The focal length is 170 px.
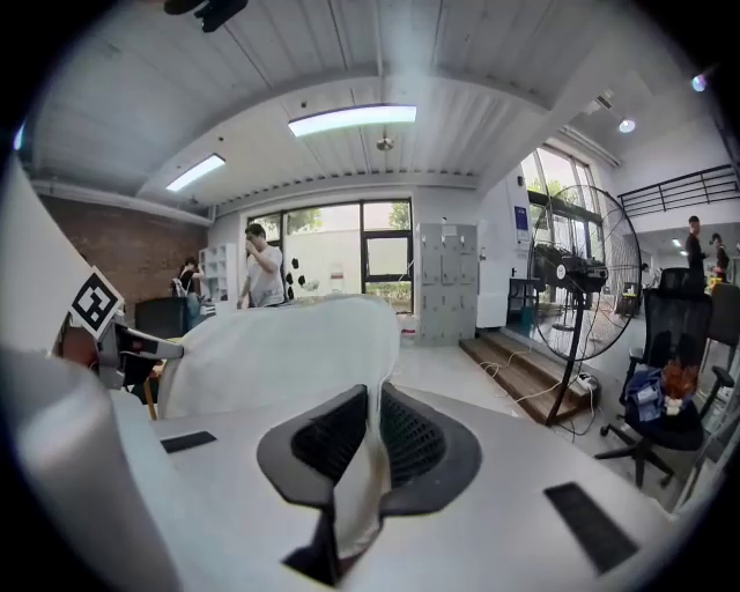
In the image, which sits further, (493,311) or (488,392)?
(493,311)

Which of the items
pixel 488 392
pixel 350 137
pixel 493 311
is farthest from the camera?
pixel 493 311

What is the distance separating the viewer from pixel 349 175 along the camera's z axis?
10.115 feet

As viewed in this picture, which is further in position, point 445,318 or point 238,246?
point 238,246

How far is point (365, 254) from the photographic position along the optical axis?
12.161 ft

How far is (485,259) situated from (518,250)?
1310mm

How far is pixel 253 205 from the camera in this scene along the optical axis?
131.77 inches

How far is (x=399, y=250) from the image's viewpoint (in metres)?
3.669

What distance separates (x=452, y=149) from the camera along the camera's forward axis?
2263 millimetres

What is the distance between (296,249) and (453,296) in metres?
3.454

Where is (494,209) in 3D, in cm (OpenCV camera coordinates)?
(258.2, -182.8, 314.2)

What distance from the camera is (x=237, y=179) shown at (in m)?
2.548

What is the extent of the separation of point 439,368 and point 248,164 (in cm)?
443.1

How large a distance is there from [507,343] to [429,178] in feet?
10.752

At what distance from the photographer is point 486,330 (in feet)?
9.523

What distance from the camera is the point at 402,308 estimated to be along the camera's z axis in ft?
12.382

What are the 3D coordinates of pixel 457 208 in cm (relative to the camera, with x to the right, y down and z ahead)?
(170.6, -177.2, 322.1)
